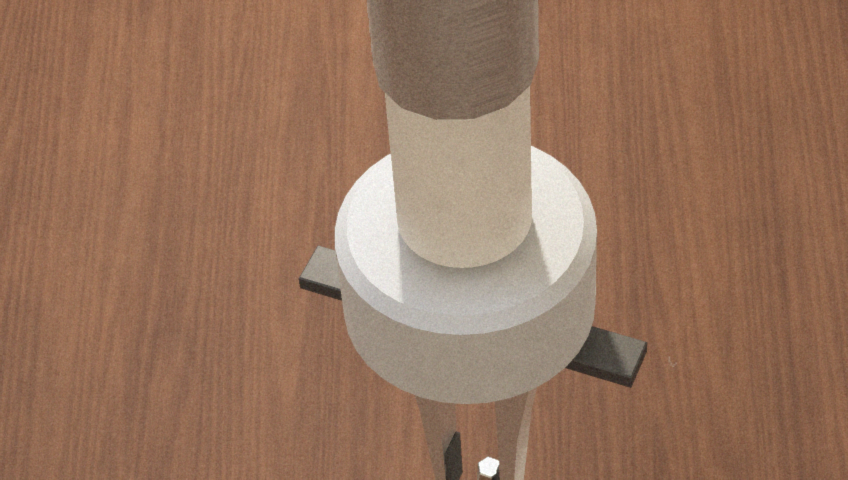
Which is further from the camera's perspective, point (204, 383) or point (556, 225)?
point (204, 383)

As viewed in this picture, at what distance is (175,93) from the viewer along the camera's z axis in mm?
998

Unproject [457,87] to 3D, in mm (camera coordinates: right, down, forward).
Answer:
(9, -40, 546)

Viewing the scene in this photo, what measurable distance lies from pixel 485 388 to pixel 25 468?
0.35 metres

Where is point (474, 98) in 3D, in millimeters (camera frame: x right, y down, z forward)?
(13, -38, 549)

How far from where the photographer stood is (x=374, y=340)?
2.040 feet

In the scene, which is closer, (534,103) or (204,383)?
(204,383)

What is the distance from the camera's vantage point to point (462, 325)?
600 mm

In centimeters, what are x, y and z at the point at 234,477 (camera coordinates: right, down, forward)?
(-8.3, 10.4, 90.6)

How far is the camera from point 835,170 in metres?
0.98

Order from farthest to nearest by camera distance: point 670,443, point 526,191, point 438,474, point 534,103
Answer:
point 534,103 → point 670,443 → point 438,474 → point 526,191

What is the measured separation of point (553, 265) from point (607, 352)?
0.150ft

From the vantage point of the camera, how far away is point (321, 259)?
0.67 metres

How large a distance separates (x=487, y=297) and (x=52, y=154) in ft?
1.41

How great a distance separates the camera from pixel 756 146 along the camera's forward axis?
990 mm

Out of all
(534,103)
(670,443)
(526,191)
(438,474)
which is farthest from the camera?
(534,103)

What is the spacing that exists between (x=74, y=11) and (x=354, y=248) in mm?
445

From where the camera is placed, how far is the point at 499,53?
1.774 ft

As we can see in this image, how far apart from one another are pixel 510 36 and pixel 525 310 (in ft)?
0.32

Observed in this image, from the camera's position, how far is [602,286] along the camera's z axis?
3.128 ft

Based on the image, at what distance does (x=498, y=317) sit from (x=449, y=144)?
6.1 centimetres

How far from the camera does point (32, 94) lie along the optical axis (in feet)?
3.27

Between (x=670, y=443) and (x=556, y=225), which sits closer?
(x=556, y=225)
